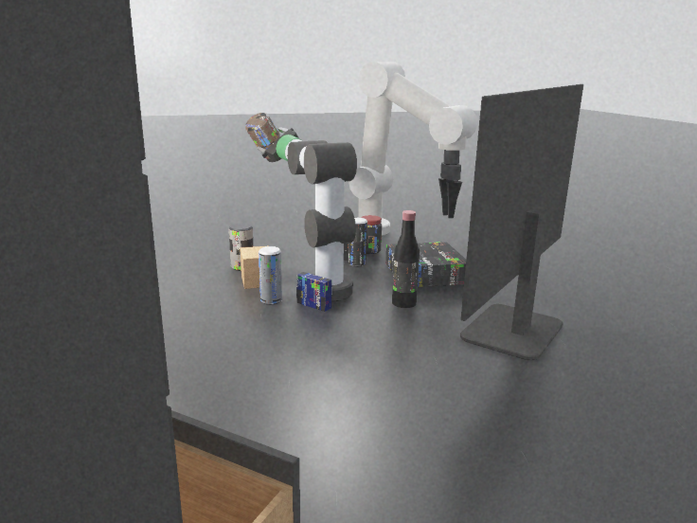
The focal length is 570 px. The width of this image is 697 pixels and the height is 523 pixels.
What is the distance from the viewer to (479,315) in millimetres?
1316

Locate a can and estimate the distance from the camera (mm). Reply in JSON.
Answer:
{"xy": [239, 242], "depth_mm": 1553}

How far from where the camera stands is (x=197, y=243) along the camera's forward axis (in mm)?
1813

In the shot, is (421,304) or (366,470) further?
(421,304)

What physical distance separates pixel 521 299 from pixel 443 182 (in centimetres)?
65.1

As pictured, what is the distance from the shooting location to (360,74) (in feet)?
5.75

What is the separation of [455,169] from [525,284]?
604 mm

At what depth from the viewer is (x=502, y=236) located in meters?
1.05

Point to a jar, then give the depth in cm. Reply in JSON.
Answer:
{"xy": [262, 131], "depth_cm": 171.3}

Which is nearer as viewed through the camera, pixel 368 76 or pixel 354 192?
pixel 368 76

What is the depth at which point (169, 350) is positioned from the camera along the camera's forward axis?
115.6cm

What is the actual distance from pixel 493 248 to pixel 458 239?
2.886ft

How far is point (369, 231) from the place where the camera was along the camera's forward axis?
171.1 centimetres

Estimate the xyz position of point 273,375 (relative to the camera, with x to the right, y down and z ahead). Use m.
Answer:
(-0.142, 0.216, 1.072)

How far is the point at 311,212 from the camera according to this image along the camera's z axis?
4.451 feet

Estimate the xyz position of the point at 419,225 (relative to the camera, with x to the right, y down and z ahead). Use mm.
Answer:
(254, -132, 2053)

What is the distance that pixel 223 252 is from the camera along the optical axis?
1.73 m

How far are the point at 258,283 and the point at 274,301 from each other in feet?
0.39

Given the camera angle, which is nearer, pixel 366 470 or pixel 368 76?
pixel 366 470
